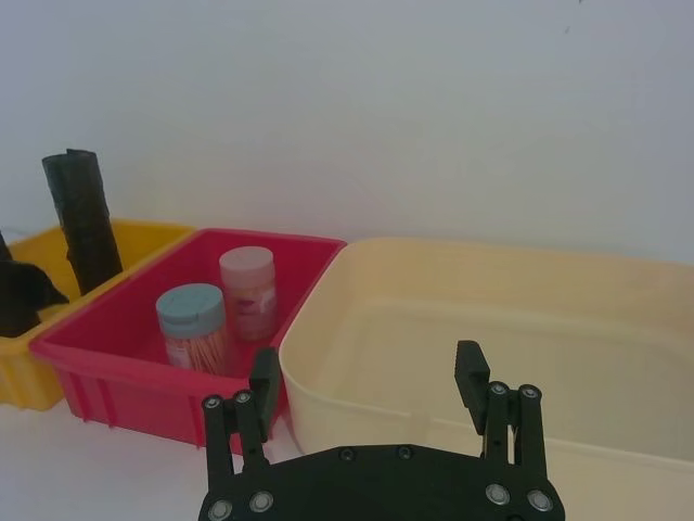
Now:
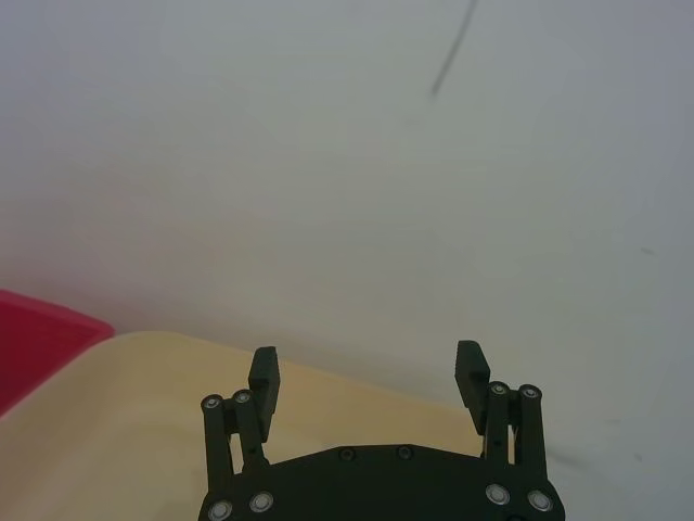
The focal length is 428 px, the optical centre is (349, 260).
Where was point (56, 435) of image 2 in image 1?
[340, 320]
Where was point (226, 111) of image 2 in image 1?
[424, 67]
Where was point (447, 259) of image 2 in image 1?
[622, 154]
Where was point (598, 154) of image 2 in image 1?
out of view
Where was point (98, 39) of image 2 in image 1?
[324, 34]
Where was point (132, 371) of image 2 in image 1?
[374, 279]
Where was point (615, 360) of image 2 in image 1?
out of view
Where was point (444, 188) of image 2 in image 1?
[616, 91]
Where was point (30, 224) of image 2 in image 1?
[270, 189]
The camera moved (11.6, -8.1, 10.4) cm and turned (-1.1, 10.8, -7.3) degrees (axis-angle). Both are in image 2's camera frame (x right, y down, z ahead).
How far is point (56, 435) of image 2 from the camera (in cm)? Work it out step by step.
In image 1: (340, 320)
Lens distortion: small
Without the rotation = (340, 320) rotated by (1.1, -10.8, 7.3) degrees = (251, 306)
Parallax in x = 251 − 56 = 195 px
Pixels from centre = 251 − 349 = -98 px
Depth = (focal length × move right − pixels from centre × move ahead) / parallax = (428 × 11.6 − (-98) × 10.4) / 195 = (4964.8 − (-1019.2)) / 195 = 5984 / 195 = 30.7 cm
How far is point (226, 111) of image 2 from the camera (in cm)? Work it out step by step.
In image 1: (424, 67)
Lens distortion: small
Without the rotation = (424, 67) rotated by (1.1, -10.8, 7.3) degrees = (367, 67)
Parallax in x = 367 − 226 = 141 px
Pixels from centre = 367 − 349 = 18 px
Depth = (focal length × move right − pixels from centre × move ahead) / parallax = (428 × 11.6 − 18 × 10.4) / 141 = (4964.8 − 187.2) / 141 = 4777.6 / 141 = 33.9 cm
